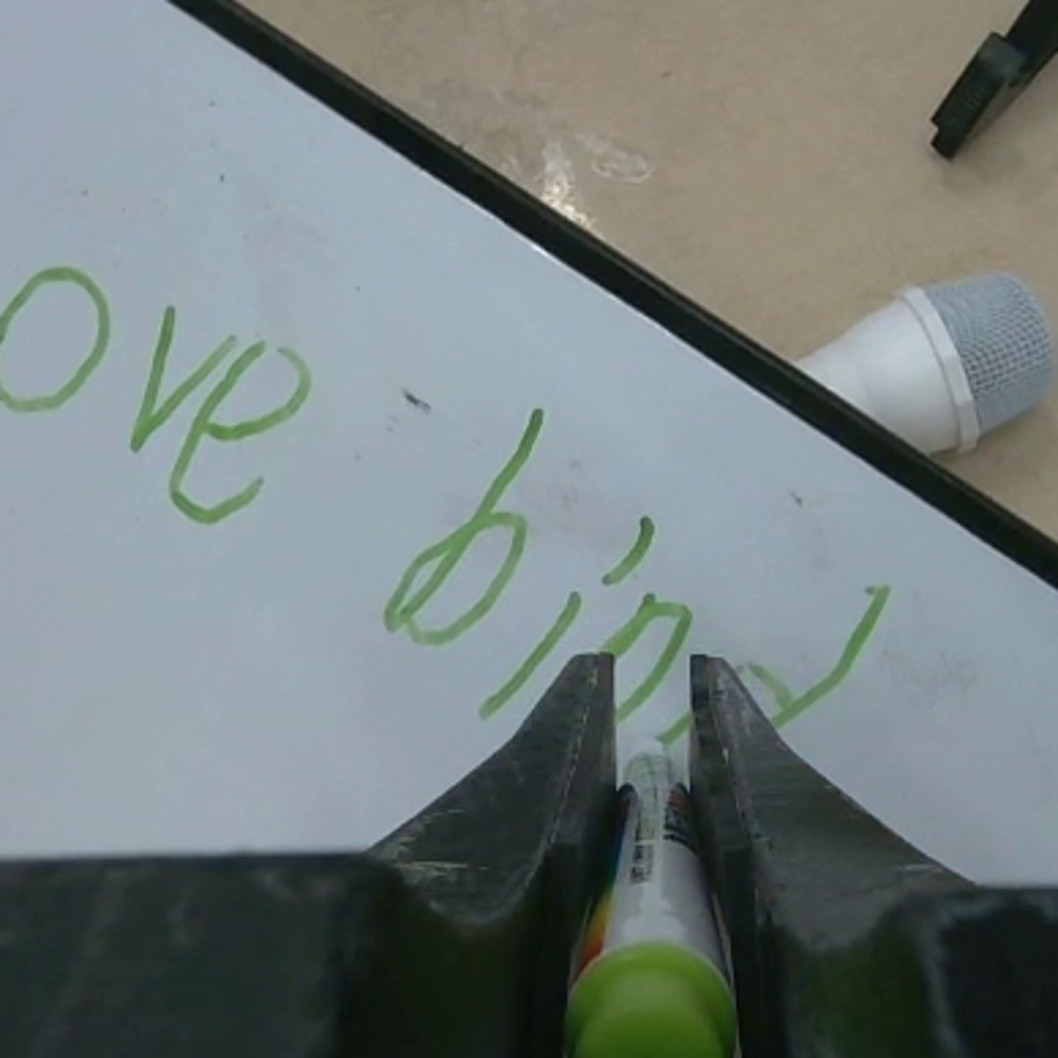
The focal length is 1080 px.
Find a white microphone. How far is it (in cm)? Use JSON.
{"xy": [950, 358], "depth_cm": 29.0}
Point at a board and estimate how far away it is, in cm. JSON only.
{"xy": [252, 440], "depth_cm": 19.1}
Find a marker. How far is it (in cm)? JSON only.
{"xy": [653, 1004], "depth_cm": 7.4}
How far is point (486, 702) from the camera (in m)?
0.191
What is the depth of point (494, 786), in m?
0.098
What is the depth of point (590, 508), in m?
0.180
